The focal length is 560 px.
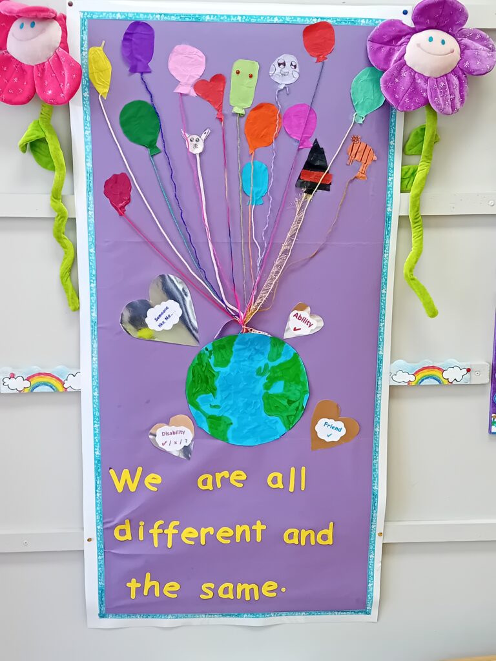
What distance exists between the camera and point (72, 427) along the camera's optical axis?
1.19 m

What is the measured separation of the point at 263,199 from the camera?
1.12m

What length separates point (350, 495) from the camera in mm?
1220

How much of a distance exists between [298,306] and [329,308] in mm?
65

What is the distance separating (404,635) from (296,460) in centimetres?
51

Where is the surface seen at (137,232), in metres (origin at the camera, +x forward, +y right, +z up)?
(1.12, -0.22, 0.20)

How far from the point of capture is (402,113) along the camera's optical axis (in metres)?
1.10

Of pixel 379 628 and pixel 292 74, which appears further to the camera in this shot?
pixel 379 628

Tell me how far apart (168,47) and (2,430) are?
84cm

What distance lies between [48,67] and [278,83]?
0.42 metres

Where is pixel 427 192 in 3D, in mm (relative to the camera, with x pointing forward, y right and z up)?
(1147, 367, 281)

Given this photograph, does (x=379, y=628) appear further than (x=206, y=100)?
Yes

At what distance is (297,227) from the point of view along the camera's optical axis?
3.68 feet

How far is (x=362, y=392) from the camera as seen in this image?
1191 millimetres

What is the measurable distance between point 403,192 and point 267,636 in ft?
3.34

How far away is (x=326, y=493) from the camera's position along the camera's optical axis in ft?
3.99

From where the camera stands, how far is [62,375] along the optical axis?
1.16 metres

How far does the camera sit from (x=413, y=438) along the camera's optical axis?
1234 mm

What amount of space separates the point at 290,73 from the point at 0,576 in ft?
3.98

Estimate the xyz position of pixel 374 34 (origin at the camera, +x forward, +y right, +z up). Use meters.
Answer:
(1.05, 0.24, 0.55)
